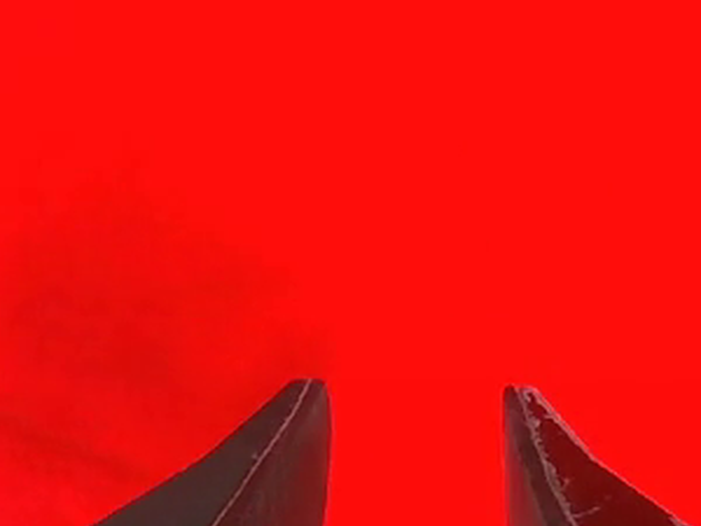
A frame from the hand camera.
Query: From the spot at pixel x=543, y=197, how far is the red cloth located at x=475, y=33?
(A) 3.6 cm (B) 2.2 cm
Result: A
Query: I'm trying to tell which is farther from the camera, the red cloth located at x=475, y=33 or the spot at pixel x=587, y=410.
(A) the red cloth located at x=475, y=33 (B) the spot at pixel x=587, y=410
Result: B
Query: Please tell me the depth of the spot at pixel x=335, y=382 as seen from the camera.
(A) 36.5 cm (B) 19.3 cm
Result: B
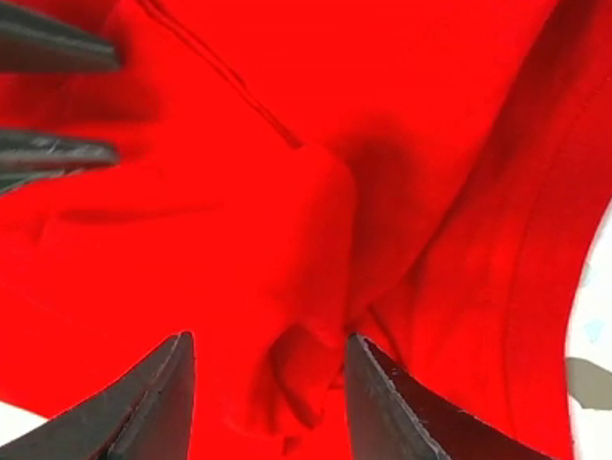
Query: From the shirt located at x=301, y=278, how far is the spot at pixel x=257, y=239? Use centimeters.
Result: 1.6 cm
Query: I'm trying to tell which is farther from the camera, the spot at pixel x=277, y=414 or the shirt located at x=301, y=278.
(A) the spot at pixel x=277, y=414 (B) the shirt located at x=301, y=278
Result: A
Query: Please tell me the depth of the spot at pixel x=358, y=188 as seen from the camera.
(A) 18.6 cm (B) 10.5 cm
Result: A
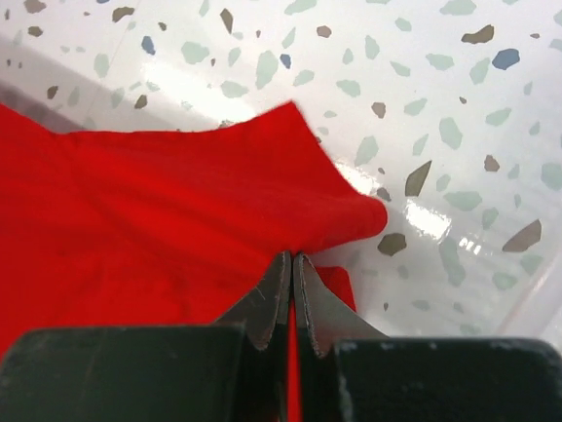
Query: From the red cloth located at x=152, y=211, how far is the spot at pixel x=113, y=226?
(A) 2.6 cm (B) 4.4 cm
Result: B
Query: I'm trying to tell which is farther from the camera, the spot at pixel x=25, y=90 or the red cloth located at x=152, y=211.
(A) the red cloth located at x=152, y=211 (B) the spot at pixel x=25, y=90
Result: B
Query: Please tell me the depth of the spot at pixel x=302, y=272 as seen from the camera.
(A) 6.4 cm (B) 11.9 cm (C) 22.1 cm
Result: B
